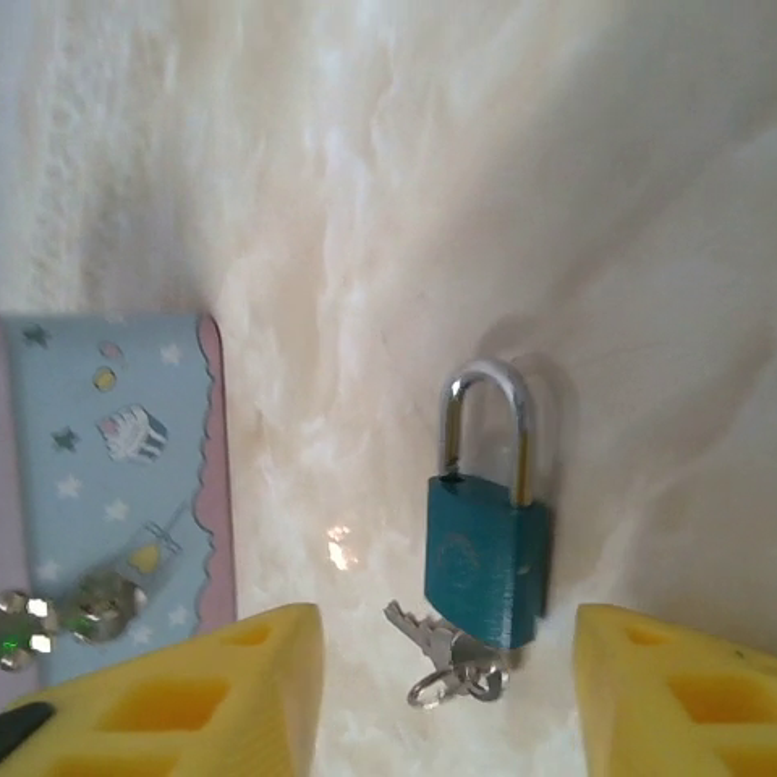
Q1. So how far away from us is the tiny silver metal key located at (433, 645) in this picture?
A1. ~13.8 cm

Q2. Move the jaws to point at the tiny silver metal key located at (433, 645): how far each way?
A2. Left 0.3 cm, down 3.6 cm

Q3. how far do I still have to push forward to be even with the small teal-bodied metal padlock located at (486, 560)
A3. ~1.7 cm

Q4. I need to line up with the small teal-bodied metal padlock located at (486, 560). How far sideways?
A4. Right 0.6 cm

